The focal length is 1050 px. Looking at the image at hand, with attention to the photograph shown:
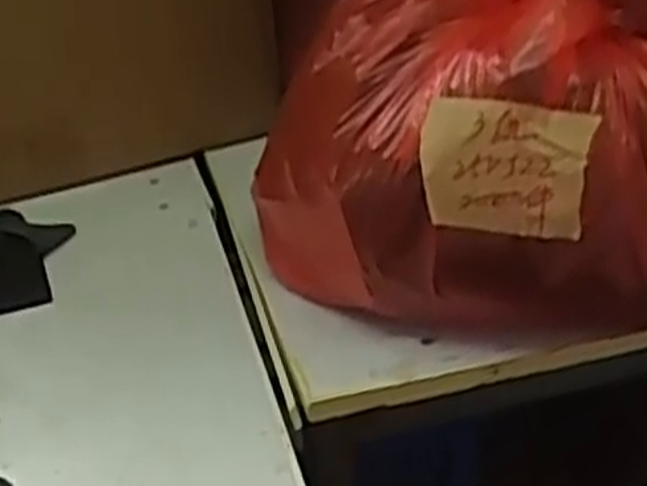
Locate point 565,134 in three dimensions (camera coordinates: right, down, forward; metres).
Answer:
(0.138, -0.061, 0.597)

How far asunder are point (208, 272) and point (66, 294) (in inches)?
4.14

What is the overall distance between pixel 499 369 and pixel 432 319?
5.7 centimetres

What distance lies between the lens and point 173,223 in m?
0.834

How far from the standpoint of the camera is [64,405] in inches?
27.00

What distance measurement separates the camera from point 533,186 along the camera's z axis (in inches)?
23.64

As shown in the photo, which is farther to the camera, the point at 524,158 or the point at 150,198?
the point at 150,198

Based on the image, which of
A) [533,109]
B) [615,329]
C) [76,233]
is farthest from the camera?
[76,233]

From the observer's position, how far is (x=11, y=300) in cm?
75.9

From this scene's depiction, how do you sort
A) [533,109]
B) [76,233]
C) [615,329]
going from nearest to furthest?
1. [533,109]
2. [615,329]
3. [76,233]

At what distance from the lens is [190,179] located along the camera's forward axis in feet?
2.858

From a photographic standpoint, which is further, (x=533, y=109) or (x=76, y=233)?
(x=76, y=233)

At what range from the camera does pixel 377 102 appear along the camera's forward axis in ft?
2.097

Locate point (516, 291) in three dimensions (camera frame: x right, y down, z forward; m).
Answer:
(0.118, 0.030, 0.638)

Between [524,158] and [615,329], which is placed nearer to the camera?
[524,158]

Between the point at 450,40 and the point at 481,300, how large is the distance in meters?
0.159

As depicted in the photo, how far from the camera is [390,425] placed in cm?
69.4

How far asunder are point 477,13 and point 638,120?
122mm

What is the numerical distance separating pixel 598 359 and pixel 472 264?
0.144m

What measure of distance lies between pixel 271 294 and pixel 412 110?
193 mm

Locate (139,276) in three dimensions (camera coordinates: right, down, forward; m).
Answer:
(-0.137, 0.025, 0.788)

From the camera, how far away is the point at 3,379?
699mm

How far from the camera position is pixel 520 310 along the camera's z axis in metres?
0.649
